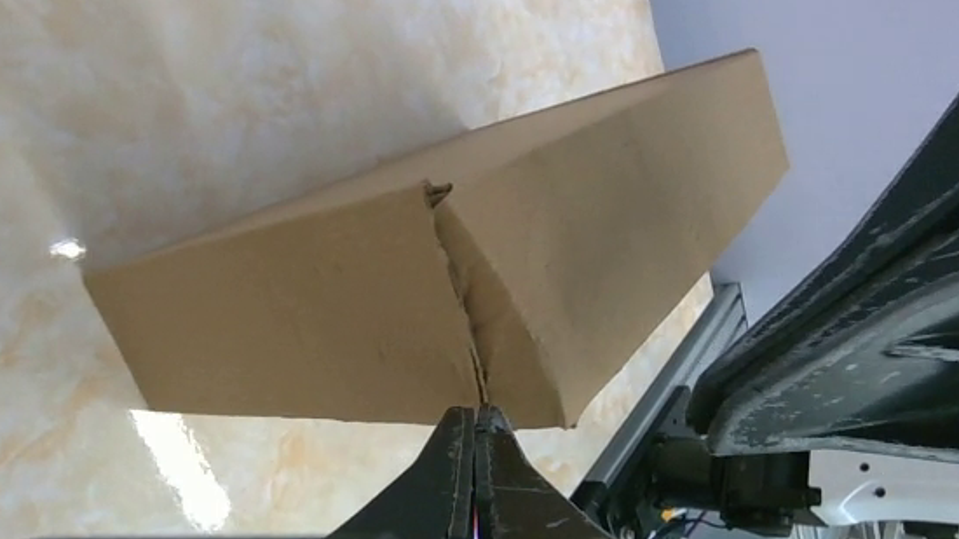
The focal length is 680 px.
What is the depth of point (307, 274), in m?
0.175
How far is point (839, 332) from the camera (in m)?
0.118
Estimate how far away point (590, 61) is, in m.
0.569
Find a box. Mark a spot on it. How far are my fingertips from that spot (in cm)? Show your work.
Where the fingertips would meet: at (475, 423), depth ≈ 14.9 cm
Box: at (342, 302), depth ≈ 17.1 cm
Ahead = object depth − fingertip depth = 17.1 − 14.9 = 2.2 cm
Right of the fingertips ≈ -3.3 cm
Down from the fingertips ≈ -2.7 cm
Straight-line distance = √(ahead² + right² + down²) = √(2.2² + (-3.3)² + (-2.7)²) = 4.8 cm
